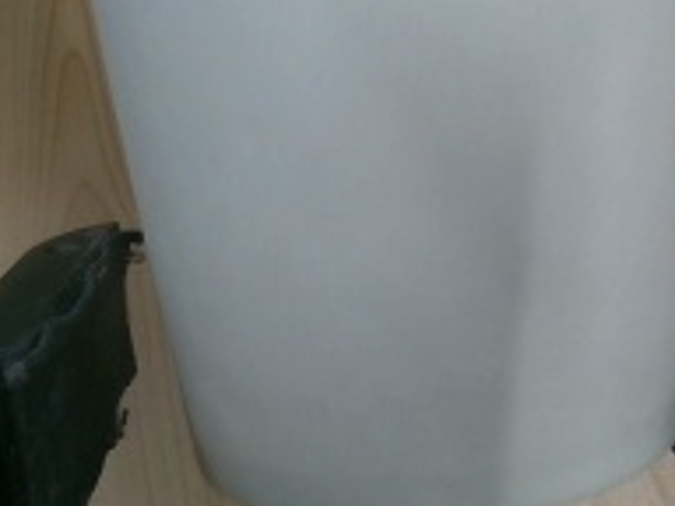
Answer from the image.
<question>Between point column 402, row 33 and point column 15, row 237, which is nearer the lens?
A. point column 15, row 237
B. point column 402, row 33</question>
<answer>B</answer>
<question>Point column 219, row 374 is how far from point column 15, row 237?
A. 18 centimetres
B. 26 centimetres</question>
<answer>A</answer>
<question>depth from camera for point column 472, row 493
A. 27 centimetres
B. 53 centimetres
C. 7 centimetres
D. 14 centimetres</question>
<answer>C</answer>
